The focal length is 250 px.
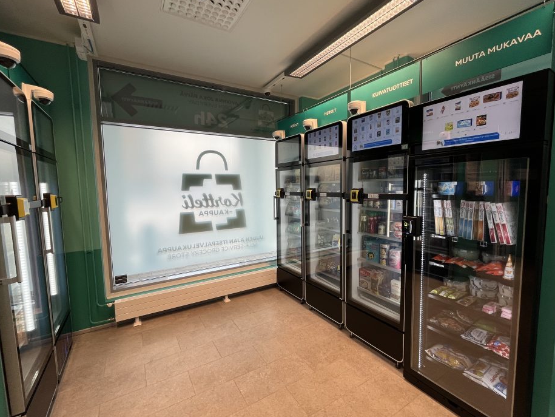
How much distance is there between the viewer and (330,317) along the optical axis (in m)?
3.10

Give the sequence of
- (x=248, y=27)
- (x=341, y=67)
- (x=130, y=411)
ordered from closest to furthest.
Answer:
(x=130, y=411) < (x=248, y=27) < (x=341, y=67)

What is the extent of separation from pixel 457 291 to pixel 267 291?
285 cm

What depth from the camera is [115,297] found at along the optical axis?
3.32 m

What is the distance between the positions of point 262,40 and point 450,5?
72.7 inches

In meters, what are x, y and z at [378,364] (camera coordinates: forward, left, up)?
(2.39, -0.99, -1.51)

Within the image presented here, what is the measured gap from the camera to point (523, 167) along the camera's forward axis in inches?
60.2

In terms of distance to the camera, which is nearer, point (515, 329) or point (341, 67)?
point (515, 329)

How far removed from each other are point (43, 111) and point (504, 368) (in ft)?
14.7

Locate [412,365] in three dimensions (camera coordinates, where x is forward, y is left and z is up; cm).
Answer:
(213, -118, -136)

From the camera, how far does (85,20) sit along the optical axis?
7.79 feet

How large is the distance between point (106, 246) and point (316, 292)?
2.75m

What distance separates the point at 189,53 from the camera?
3.09 metres

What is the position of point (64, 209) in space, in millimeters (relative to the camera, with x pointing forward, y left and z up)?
(3033, 2453, -14)

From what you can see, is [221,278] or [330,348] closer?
[330,348]

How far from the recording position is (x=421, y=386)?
2050 mm

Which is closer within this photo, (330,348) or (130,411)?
(130,411)

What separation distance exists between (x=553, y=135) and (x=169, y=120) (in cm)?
391

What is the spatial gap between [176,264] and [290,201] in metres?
1.97

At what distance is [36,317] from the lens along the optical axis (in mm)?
2025

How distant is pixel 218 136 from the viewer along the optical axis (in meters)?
3.95

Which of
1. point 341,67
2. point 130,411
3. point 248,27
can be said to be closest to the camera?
point 130,411

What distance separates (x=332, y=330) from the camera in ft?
9.75
